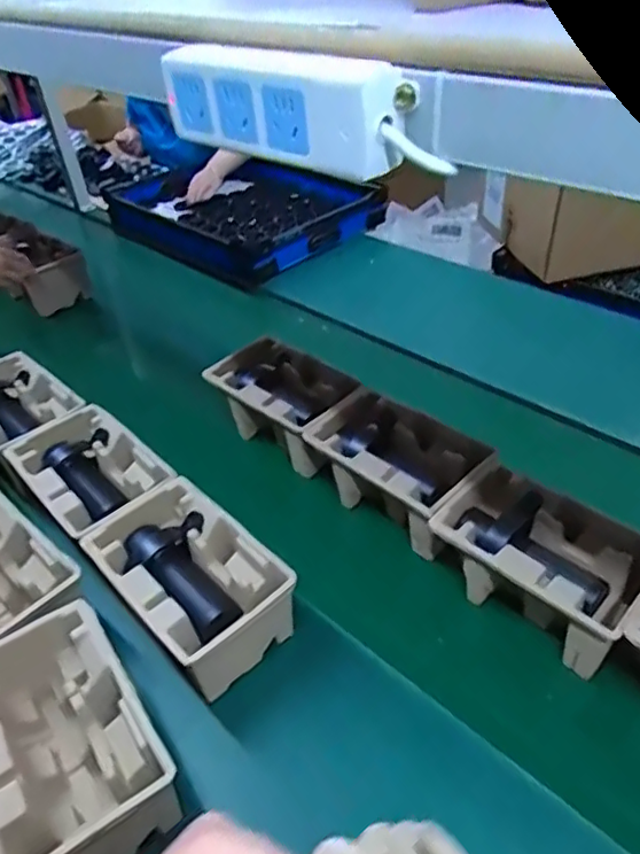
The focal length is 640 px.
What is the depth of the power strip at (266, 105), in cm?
36.4
